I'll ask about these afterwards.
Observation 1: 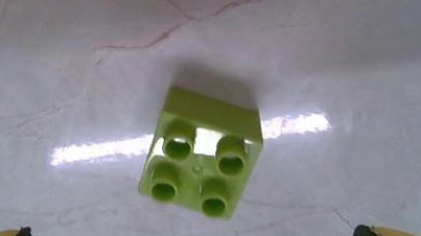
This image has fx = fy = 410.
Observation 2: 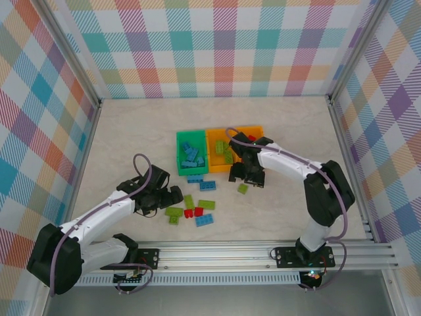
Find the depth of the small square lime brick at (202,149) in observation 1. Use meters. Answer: ~0.121 m
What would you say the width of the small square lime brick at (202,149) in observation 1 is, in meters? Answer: ~0.031 m
